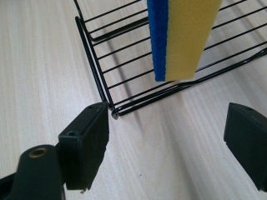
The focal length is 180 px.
**Question:** depth of point (72, 179)
A. 35 millimetres B. 72 millimetres
**Answer:** B.

**Question:** nearer the camera? point (156, 52) or the rack at (98, 75)
A. the rack at (98, 75) B. point (156, 52)
**Answer:** B.

**Question:** I'd like to know the distance between the rack at (98, 75) and point (108, 15).
A. 188 millimetres B. 91 millimetres
**Answer:** B.

